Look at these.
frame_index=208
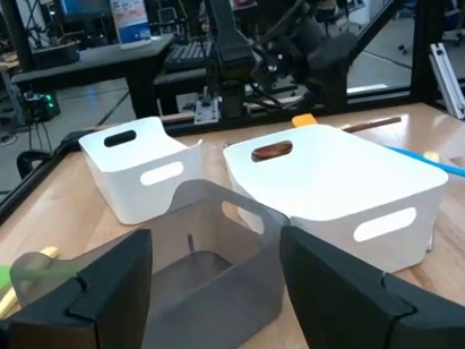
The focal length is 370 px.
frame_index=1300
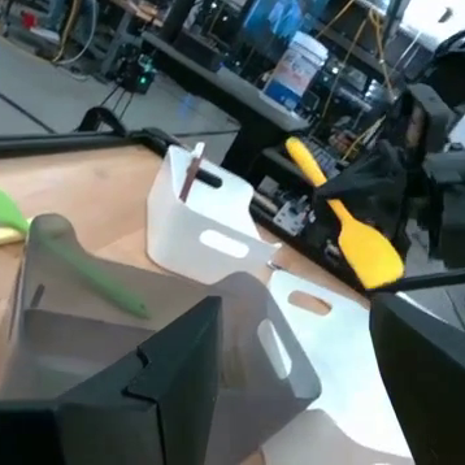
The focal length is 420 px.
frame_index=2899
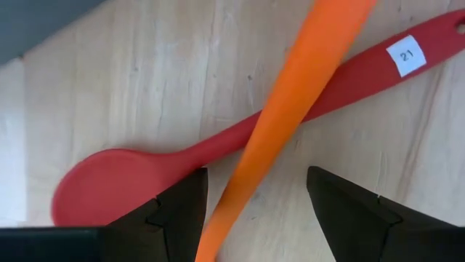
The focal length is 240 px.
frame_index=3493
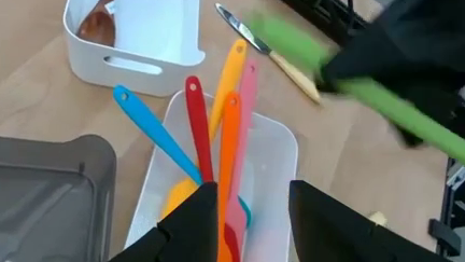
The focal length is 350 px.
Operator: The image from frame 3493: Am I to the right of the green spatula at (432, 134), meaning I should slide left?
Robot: no
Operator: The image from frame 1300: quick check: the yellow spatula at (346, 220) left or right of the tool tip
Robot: right
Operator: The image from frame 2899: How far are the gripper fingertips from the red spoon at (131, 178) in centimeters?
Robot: 5.8 centimeters
